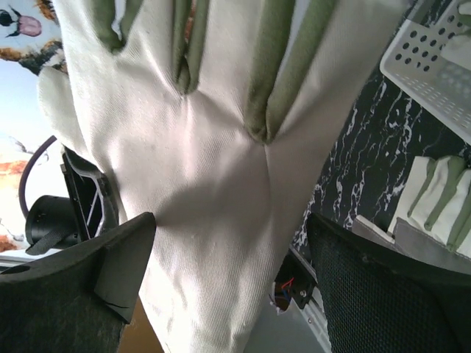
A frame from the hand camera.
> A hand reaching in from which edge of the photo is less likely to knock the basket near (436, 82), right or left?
Left
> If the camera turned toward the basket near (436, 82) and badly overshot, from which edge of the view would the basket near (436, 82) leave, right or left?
Left
